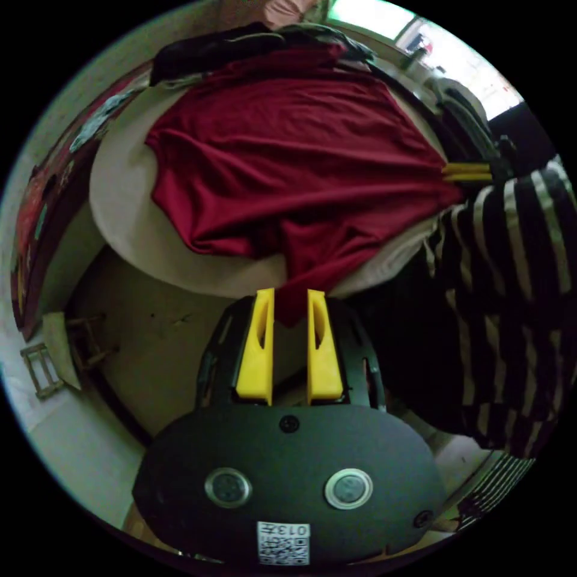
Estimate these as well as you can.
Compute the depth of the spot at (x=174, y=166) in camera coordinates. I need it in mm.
About 173 mm.
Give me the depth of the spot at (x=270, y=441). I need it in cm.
About 4.0 cm.
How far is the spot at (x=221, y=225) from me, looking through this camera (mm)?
About 181 mm.
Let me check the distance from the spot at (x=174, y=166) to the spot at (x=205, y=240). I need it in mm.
About 147 mm.
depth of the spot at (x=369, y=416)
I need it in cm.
About 4.5 cm.
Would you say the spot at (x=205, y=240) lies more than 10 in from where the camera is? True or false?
False.
